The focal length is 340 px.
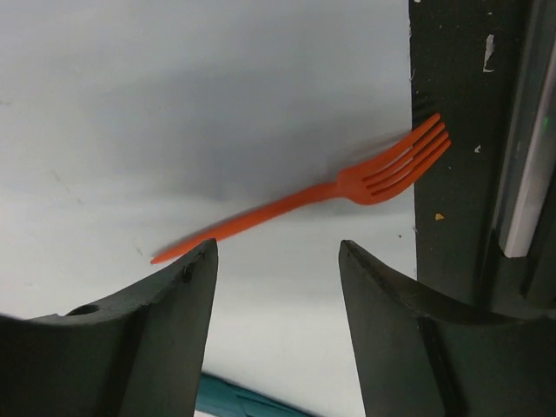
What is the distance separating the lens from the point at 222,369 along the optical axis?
327 millimetres

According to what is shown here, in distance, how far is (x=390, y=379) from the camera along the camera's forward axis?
0.08m

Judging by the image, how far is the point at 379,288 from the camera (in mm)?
93

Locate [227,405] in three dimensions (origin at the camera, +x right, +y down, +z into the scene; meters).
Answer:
(-0.054, 0.193, 0.335)

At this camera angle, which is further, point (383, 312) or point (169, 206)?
point (169, 206)

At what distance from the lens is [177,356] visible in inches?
3.63

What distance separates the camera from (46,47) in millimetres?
128

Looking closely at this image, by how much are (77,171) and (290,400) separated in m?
0.32

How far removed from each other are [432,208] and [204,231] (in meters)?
0.12

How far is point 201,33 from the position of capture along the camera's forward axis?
0.383 feet

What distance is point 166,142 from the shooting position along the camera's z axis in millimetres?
151

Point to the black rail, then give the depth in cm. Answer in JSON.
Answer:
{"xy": [452, 174], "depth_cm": 14.6}

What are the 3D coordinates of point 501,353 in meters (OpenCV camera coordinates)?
(0.030, 0.019, 0.045)

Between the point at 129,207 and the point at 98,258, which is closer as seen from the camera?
the point at 129,207

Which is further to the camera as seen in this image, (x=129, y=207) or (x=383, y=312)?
(x=129, y=207)

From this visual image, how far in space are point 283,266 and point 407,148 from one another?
0.333 feet

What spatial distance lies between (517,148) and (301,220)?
0.10m

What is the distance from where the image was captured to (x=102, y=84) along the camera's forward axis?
13.5 centimetres

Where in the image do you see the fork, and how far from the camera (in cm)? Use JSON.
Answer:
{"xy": [304, 198], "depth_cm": 15.9}
